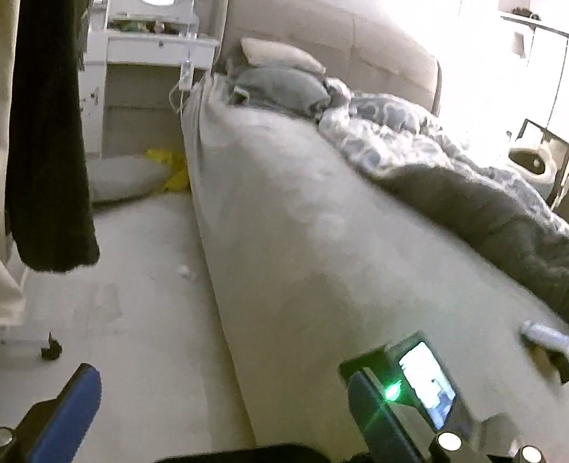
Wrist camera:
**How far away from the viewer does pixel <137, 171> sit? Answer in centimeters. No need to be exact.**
125 centimeters

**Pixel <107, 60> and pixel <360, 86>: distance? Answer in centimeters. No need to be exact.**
130 centimeters

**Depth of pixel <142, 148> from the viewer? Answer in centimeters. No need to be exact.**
163 centimeters

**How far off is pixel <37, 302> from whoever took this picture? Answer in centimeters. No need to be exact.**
67 centimeters

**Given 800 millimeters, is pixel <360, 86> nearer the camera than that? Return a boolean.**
false

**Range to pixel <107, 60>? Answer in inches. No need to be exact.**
46 inches

